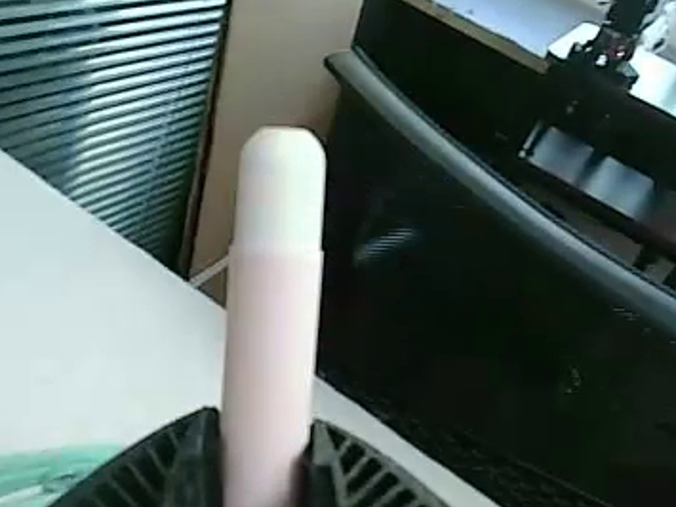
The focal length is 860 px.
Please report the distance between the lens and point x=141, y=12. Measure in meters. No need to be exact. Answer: 1.11
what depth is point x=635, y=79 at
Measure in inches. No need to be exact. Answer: 48
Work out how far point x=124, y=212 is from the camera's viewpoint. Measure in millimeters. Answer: 1303
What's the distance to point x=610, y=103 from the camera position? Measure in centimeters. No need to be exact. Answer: 125
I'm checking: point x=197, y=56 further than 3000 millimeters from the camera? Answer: No.
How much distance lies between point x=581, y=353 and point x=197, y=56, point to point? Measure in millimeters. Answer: 781
